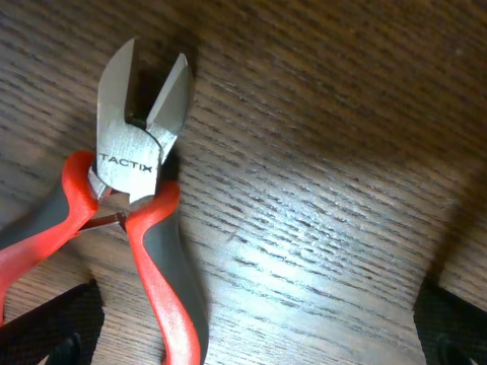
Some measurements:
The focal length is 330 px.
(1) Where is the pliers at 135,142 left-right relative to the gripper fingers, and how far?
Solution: 23 millimeters to the left
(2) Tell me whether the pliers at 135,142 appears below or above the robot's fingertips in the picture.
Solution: above
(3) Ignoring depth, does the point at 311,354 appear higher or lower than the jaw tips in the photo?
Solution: lower
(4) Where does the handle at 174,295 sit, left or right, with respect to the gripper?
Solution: left
